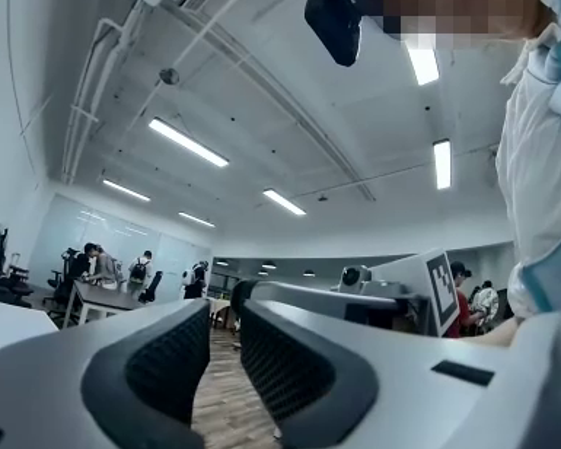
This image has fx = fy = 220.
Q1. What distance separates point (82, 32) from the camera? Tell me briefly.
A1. The scene depth at point (82, 32) is 1.11 meters.

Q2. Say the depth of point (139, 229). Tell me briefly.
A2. The camera is separated from point (139, 229) by 4.07 meters.

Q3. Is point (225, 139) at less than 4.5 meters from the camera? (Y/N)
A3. Y.

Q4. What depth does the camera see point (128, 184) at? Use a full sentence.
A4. As far as I can tell, point (128, 184) is 3.98 meters from the camera.

